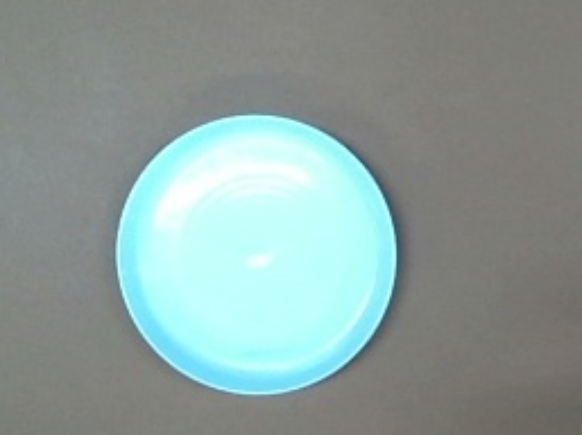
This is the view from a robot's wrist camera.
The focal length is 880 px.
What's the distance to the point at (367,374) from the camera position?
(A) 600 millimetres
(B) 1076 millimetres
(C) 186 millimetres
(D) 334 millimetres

(A) 600 millimetres

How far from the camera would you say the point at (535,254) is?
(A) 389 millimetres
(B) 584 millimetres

(B) 584 millimetres

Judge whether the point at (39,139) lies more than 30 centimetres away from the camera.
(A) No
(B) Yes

(B) Yes

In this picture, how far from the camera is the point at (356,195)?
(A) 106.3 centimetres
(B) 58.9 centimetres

(B) 58.9 centimetres

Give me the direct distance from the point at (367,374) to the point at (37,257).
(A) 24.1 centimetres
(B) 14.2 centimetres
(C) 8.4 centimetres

(A) 24.1 centimetres

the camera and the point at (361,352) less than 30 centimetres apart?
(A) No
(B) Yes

(A) No

